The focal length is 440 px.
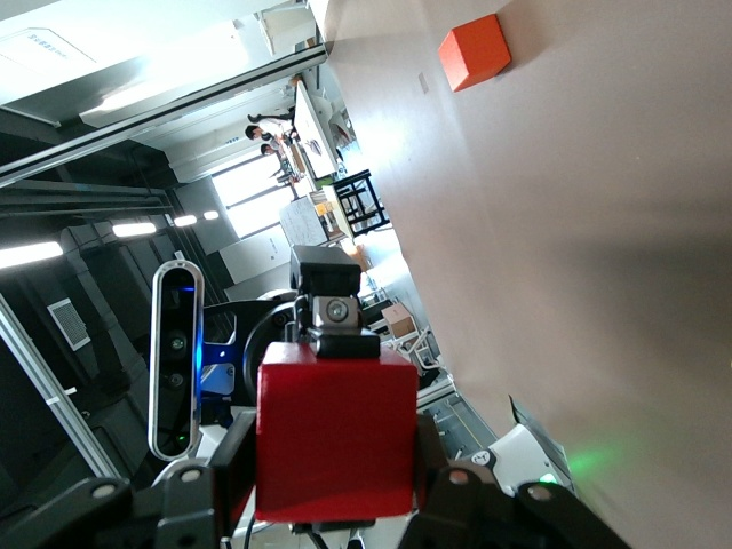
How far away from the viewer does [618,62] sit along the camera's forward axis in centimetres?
31.2

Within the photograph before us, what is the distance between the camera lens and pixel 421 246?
1115 mm

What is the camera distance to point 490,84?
1.611 ft

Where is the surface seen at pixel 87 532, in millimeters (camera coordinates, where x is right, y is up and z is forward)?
(-62, -56, 96)

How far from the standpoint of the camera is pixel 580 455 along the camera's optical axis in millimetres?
671

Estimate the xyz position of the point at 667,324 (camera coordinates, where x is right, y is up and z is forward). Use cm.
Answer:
(25.4, -4.1, 37.3)

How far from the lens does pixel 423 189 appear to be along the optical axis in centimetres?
89.3

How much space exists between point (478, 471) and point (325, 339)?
6.2 centimetres

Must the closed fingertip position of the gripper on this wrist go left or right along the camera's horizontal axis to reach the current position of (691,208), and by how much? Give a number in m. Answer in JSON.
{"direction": "right", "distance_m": 0.234}

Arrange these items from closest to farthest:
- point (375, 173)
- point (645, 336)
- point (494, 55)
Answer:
1. point (645, 336)
2. point (494, 55)
3. point (375, 173)

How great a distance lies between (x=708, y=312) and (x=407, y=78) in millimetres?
565

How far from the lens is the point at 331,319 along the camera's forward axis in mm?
166

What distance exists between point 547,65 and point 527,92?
4.3 centimetres

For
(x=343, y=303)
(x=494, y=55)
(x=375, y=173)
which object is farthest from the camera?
(x=375, y=173)

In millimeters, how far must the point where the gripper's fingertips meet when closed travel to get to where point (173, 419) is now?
146

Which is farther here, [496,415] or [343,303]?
[496,415]

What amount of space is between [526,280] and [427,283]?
0.62 m

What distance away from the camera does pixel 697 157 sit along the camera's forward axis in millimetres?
283

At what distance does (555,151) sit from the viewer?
425 mm

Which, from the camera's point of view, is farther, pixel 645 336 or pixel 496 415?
pixel 496 415

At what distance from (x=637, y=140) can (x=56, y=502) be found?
0.38 m

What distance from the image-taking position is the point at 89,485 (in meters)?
0.11

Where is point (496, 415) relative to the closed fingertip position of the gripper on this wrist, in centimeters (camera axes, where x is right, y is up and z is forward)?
(32.2, -27.9, 90.8)

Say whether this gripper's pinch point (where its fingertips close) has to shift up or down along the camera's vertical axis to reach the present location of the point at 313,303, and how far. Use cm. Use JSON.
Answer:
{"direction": "up", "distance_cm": 4.9}

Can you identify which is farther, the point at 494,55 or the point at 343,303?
the point at 494,55

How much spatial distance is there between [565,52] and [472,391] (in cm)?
100.7

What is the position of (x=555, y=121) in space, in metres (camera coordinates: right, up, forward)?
(0.172, 0.143, 0.406)
